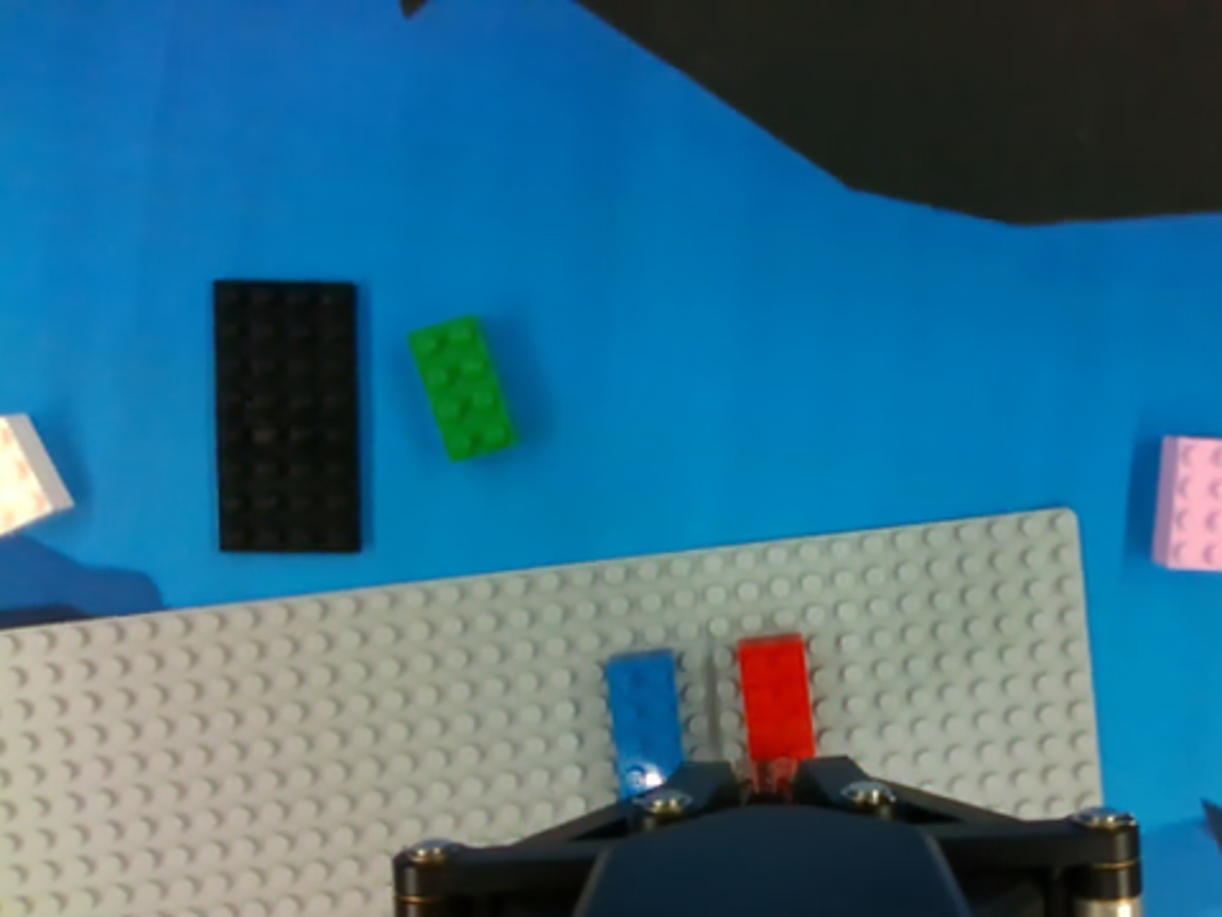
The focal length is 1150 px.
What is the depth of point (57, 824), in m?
0.279
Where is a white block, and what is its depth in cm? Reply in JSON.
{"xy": [8, 475], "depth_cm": 26.6}
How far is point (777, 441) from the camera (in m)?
0.284
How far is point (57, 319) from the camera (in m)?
0.271
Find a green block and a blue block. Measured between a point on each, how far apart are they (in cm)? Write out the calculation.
Green block: pixel (449, 345), depth ≈ 27.0 cm
Blue block: pixel (642, 673), depth ≈ 27.5 cm
Difference across the image ≈ 9.0 cm
Depth difference = 27.5 − 27.0 = 0.5 cm
Straight-line distance = √(difference across the image² + depth difference²) = √(9.0² + 0.5²) = 9.0 cm
